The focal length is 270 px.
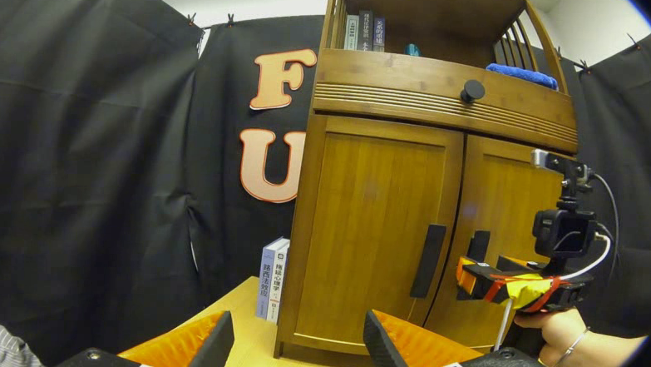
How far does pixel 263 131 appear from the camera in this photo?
106.5cm

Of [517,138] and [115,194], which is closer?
[517,138]

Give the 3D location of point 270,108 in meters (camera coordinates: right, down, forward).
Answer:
(-0.226, -0.358, 1.060)

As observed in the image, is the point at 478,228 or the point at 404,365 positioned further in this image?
the point at 478,228

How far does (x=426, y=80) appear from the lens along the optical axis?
436 millimetres

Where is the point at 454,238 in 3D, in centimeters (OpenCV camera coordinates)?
(23.2, 11.0, 42.9)

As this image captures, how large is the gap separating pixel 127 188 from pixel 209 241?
454 mm

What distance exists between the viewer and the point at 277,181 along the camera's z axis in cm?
106.5

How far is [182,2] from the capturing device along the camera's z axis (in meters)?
1.035

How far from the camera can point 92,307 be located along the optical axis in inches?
21.82

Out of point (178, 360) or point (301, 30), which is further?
point (301, 30)

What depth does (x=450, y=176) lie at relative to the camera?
43.3 cm

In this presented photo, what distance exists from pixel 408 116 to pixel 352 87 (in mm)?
115

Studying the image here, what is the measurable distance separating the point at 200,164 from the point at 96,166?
18.75 inches

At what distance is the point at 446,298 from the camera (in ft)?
1.414

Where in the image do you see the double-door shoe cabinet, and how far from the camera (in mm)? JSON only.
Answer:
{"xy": [411, 214], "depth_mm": 439}

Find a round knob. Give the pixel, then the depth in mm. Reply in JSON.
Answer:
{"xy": [472, 91], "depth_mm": 384}

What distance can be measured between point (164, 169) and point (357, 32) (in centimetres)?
89.2

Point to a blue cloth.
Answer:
[522, 74]

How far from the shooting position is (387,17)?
73.1cm
